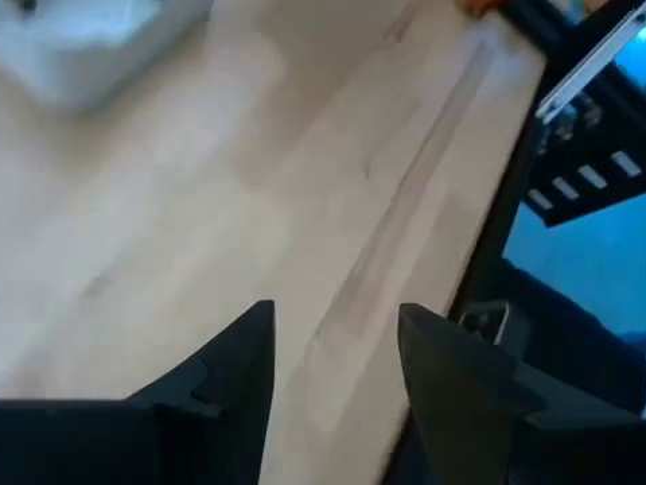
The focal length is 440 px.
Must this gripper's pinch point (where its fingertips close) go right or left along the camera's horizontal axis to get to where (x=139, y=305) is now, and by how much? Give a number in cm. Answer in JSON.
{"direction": "left", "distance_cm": 11.8}

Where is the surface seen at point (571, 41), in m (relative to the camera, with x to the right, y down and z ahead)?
(0.307, -0.250, 0.567)

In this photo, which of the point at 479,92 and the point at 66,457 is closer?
the point at 66,457

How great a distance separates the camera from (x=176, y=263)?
0.945 ft

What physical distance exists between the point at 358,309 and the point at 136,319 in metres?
0.166

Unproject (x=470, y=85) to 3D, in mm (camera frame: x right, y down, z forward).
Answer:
(164, -176, 504)

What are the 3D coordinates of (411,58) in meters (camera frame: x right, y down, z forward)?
(0.092, -0.194, 0.469)

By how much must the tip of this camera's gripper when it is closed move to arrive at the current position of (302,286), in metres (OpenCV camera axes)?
(-0.017, 0.013, 0.219)

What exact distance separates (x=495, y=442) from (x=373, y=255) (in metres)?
0.305

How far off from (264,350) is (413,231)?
0.331 m

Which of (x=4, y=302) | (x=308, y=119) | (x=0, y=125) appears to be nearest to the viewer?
(x=4, y=302)

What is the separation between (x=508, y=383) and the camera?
2.66 inches

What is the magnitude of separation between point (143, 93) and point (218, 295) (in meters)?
0.160

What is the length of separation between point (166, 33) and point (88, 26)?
0.056m

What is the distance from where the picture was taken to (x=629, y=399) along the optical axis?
2.102 feet

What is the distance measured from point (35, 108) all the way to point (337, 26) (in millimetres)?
285

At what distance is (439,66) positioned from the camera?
0.487 m

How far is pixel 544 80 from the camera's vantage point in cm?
57.7

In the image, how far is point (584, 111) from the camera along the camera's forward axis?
0.602 m

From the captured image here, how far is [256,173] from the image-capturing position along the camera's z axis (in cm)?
33.8

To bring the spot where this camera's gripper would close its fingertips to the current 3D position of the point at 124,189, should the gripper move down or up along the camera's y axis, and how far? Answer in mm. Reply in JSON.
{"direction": "up", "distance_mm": 56}

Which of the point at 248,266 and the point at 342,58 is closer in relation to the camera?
the point at 248,266

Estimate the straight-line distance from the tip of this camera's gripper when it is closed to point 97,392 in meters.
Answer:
0.202

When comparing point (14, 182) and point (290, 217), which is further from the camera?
point (290, 217)

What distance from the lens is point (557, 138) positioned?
0.641 meters

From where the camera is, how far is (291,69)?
1.267 feet

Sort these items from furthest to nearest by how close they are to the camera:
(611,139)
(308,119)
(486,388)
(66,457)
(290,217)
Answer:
(611,139) → (308,119) → (290,217) → (486,388) → (66,457)
